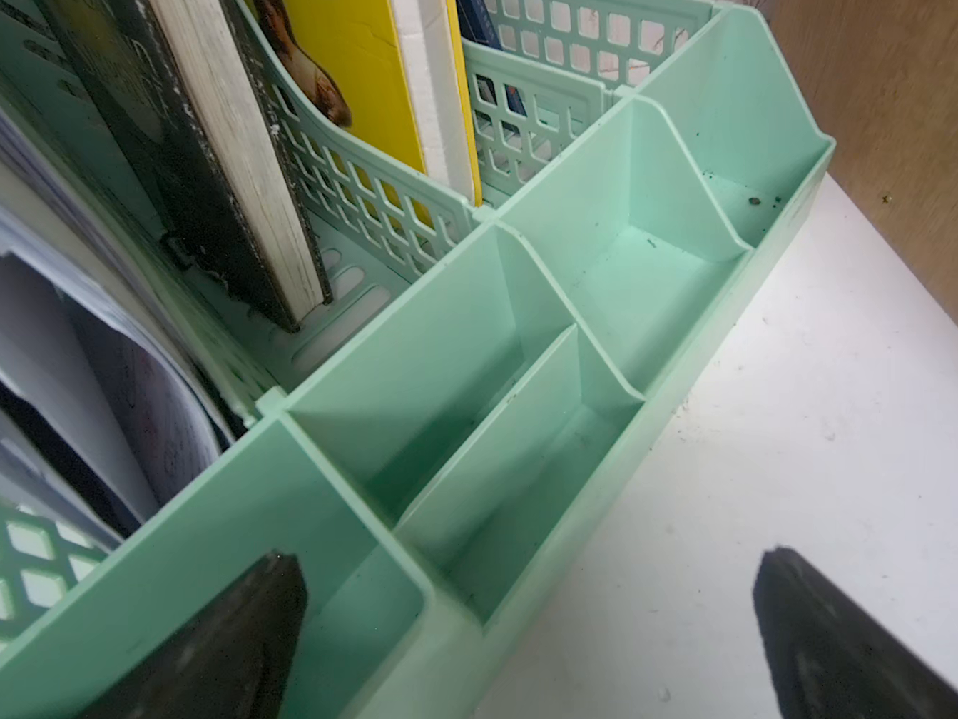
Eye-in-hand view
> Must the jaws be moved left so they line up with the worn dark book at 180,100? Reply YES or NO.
YES.
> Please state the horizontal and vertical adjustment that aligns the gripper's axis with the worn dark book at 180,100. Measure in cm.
Move the gripper 12.9 centimeters left and 7.0 centimeters up.
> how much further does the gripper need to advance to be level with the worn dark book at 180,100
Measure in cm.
12.7 centimeters from the fingertips.
